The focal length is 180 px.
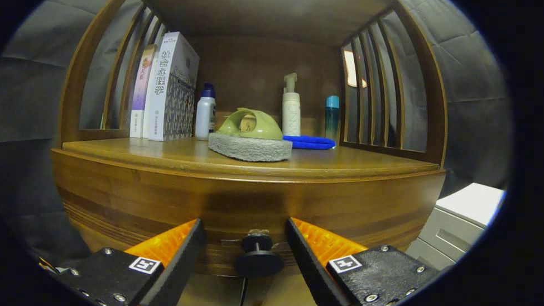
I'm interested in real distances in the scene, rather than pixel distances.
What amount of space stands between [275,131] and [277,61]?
390mm

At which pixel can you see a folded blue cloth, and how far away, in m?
(309, 142), 0.345 m

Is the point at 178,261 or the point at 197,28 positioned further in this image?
the point at 197,28

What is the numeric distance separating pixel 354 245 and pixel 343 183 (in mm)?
70

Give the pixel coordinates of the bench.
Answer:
[116,151]

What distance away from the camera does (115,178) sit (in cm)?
12.5

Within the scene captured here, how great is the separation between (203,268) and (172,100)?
0.316 meters

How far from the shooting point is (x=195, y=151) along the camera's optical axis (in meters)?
0.207

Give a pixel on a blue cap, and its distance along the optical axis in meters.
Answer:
(208, 91), 0.348 meters

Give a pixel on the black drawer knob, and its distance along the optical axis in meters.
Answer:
[257, 258], 0.107 meters

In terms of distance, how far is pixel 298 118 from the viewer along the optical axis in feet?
1.384

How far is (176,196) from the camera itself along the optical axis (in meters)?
0.135

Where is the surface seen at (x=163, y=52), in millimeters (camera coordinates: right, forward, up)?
(-194, 246, 215)

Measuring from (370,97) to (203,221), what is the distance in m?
0.431

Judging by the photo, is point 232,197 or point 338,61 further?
point 338,61

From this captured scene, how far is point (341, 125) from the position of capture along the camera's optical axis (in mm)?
518

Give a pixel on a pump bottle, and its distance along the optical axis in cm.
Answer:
[290,109], 41.3 cm

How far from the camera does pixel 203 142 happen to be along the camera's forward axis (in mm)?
316

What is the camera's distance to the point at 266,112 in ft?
1.598

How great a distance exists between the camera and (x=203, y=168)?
0.143 metres

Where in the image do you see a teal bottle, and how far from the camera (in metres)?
(332, 114), 0.419 metres

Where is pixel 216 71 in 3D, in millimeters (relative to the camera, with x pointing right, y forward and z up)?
(-151, 451, 264)

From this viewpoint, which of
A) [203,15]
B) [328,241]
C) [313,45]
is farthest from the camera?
[313,45]
